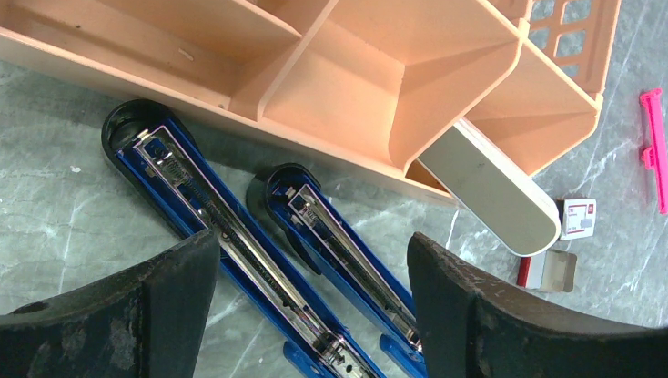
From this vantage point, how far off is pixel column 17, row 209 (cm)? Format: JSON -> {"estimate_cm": 13.6}
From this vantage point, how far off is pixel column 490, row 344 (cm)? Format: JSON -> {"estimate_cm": 7.5}
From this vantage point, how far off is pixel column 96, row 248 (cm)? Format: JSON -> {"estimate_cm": 15.1}
